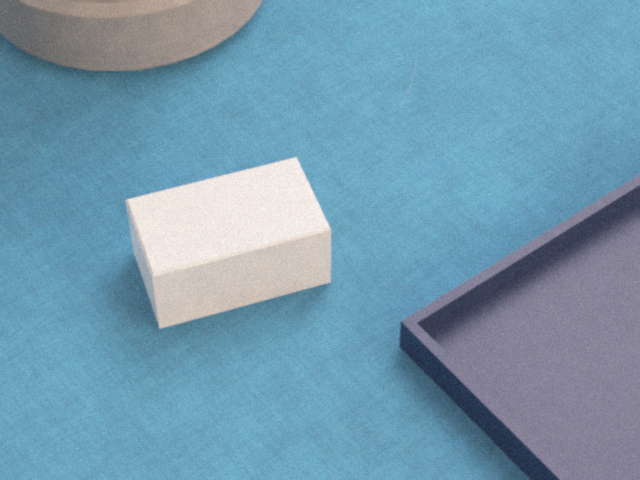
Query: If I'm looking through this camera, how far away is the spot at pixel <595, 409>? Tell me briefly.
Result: About 43.4 cm from the camera.
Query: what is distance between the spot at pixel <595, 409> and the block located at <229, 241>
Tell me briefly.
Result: Looks like 13.0 cm.
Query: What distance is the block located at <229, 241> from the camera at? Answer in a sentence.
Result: The depth is 44.8 cm.
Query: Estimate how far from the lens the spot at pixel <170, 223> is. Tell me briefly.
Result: About 45.3 cm.
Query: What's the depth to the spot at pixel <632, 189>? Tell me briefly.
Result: About 48.4 cm from the camera.
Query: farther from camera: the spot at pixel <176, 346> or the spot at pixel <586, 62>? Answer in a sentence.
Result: The more distant is the spot at pixel <586, 62>.
